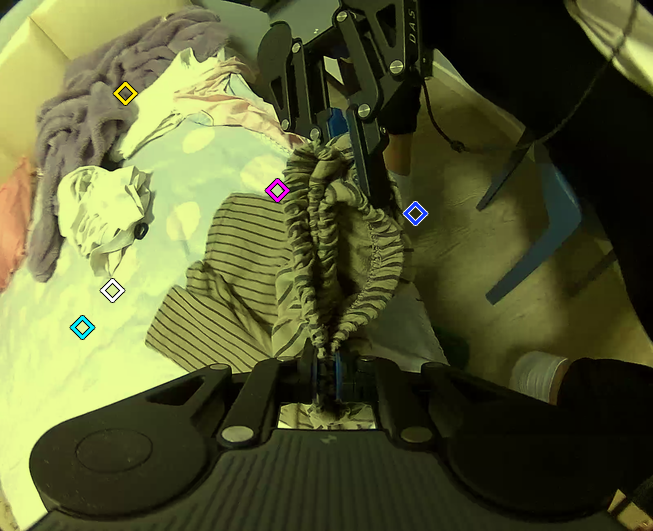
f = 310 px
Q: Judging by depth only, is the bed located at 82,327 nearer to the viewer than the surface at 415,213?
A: yes
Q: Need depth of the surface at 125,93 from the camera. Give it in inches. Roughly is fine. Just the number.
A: 23
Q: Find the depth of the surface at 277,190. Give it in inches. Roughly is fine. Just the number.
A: 15
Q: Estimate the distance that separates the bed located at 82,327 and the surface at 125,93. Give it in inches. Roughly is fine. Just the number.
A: 24
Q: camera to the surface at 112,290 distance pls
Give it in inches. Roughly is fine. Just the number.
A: 17
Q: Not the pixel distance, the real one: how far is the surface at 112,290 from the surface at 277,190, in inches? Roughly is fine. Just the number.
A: 13
